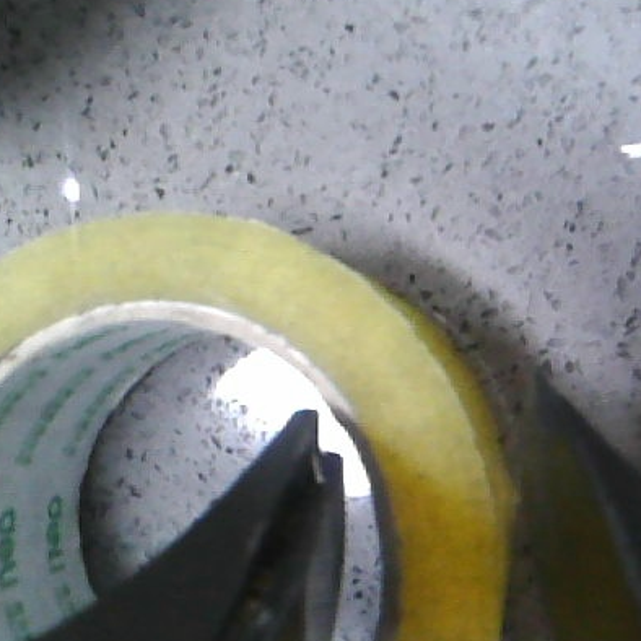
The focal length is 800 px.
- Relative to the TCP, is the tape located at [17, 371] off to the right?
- no
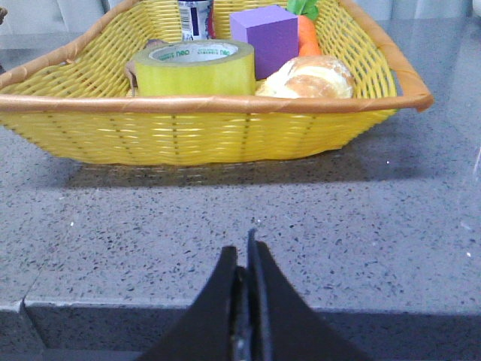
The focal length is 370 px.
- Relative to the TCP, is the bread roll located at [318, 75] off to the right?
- yes
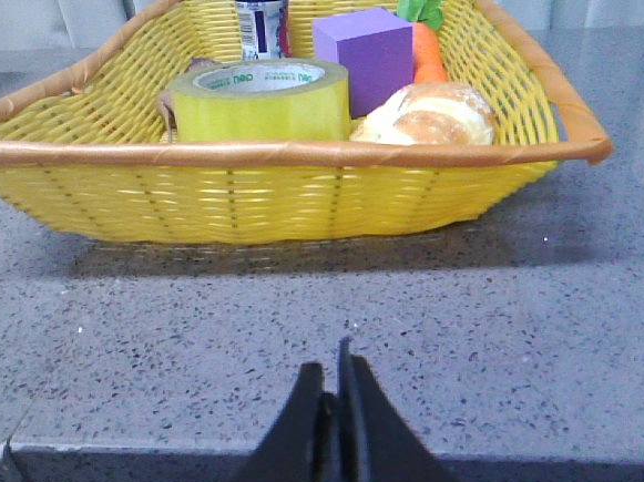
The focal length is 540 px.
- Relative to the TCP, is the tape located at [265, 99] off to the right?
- no
